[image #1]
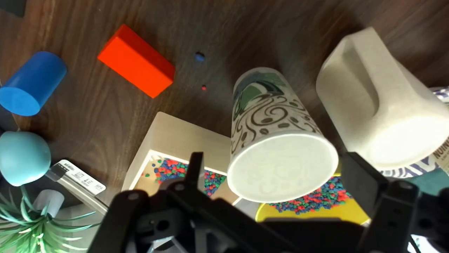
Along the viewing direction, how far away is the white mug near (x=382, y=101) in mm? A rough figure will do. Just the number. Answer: 193
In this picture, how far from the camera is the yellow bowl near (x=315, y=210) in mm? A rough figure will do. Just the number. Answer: 424
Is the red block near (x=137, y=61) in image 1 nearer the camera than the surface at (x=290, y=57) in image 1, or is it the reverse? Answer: red block near (x=137, y=61) in image 1
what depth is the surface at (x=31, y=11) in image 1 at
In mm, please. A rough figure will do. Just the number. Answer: 222
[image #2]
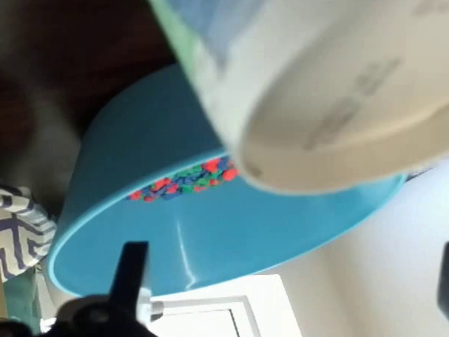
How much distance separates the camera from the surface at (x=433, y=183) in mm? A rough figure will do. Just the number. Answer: 1483
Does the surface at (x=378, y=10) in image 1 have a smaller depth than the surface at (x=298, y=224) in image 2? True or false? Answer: true
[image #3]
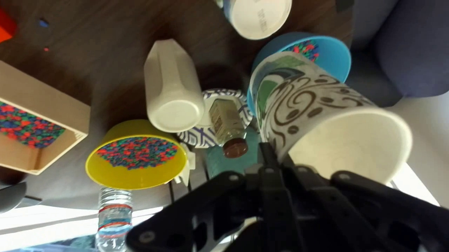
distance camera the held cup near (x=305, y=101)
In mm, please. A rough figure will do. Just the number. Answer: 148
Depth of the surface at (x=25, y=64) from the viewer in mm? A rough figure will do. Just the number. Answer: 344
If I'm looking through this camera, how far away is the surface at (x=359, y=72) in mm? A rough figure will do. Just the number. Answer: 1377
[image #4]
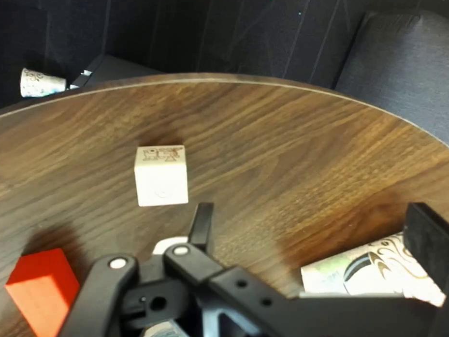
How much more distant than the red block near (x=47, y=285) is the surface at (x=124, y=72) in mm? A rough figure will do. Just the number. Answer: 703
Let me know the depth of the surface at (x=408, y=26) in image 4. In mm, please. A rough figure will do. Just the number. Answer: 1013
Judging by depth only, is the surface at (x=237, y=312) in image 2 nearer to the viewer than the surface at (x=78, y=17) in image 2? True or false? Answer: false
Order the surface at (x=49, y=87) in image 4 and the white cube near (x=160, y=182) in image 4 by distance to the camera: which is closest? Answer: white cube near (x=160, y=182) in image 4
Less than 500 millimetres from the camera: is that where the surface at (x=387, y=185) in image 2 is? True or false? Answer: true
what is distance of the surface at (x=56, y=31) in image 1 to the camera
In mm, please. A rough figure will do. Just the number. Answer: 235
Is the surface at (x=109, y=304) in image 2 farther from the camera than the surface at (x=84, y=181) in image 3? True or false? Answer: false
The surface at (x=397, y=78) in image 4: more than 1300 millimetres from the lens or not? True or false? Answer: false
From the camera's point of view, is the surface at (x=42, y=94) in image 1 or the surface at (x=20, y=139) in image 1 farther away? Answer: surface at (x=20, y=139) in image 1
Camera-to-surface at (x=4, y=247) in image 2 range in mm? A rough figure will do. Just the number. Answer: 281
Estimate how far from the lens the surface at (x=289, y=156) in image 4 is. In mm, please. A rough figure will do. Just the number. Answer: 262
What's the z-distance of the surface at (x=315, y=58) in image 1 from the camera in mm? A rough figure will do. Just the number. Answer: 264
